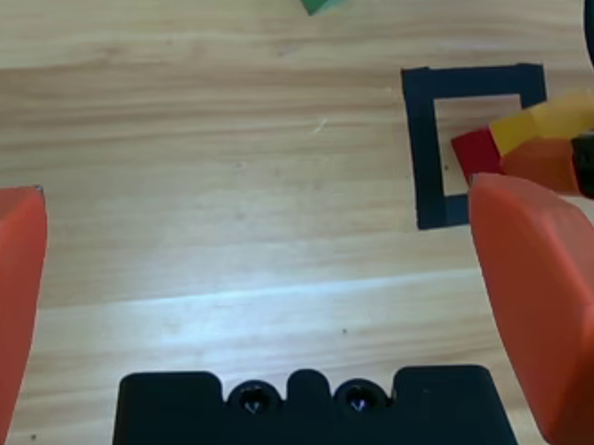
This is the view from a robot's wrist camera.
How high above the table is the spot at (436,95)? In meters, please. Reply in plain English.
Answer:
The spot at (436,95) is 0.000m above the table.
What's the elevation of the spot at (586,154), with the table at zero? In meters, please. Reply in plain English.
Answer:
Relative to the table, the height of the spot at (586,154) is 0.124m.
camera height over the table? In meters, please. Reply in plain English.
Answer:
The lens's height over the table is 0.420m.
